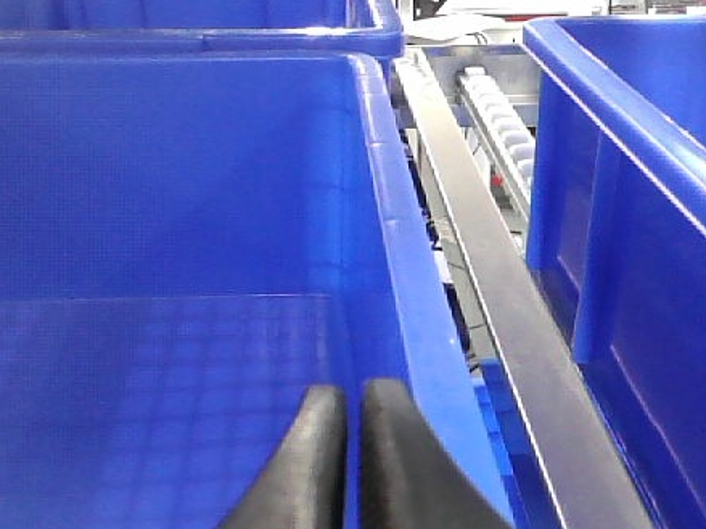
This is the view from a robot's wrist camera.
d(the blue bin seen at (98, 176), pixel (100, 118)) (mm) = 36
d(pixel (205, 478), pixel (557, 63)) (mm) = 275
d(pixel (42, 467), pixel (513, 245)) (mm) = 324
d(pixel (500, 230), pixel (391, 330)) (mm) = 342
